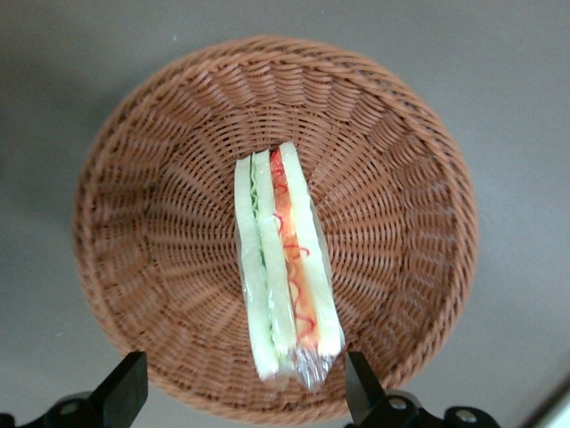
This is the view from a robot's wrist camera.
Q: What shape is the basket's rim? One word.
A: Round
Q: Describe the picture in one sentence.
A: A plastic-wrapped sandwich with white bread and red and green filling lies in a round brown wicker basket on a grey surface, with two black gripper fingers at the bottom edge.
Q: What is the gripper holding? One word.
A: Nothing
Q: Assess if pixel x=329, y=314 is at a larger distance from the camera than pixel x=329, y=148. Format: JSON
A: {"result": false}
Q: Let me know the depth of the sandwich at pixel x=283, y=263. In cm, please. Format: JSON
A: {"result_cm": 21}
